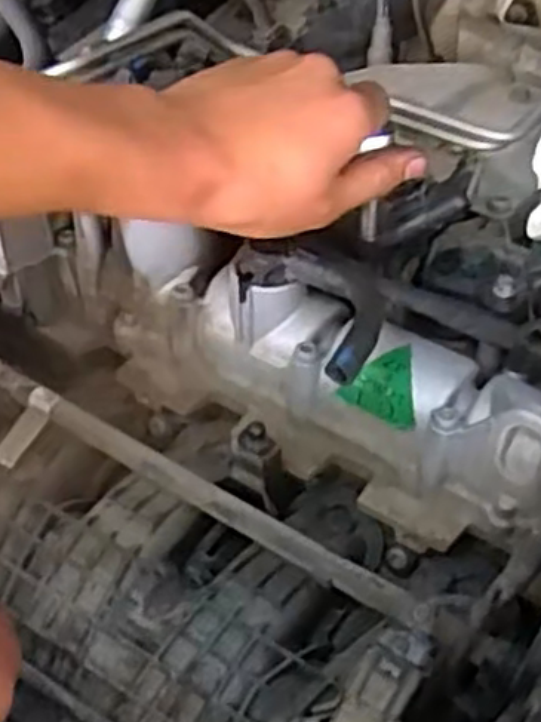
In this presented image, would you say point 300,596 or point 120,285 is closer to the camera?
point 300,596

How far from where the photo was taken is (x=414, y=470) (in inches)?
19.14

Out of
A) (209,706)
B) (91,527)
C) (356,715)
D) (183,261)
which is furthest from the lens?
(183,261)

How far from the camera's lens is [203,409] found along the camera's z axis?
56.4 centimetres

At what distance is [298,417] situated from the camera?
1.727 ft

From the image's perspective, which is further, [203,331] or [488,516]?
[203,331]

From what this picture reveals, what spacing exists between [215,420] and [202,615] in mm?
136

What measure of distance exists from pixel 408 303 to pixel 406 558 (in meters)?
0.135

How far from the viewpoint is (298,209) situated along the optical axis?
45.7 cm

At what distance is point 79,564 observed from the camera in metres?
0.486

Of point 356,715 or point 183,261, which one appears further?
point 183,261

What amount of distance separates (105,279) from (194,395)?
88 millimetres

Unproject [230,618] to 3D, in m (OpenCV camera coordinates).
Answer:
(-0.019, 0.124, 0.454)

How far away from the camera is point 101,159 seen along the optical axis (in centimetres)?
39.2

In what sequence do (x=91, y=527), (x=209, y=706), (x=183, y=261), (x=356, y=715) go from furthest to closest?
(x=183, y=261) → (x=91, y=527) → (x=209, y=706) → (x=356, y=715)

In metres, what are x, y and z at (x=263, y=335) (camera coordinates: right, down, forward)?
(-0.004, -0.013, 0.517)

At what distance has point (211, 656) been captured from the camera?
446mm

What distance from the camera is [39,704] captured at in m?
0.464

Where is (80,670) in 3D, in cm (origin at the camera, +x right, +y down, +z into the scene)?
(-9.3, 15.2, 46.5)

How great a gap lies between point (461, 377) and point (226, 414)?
15.0cm

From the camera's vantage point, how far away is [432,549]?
48.4 centimetres

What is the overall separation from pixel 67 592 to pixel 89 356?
0.164m

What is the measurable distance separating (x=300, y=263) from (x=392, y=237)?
0.068 m
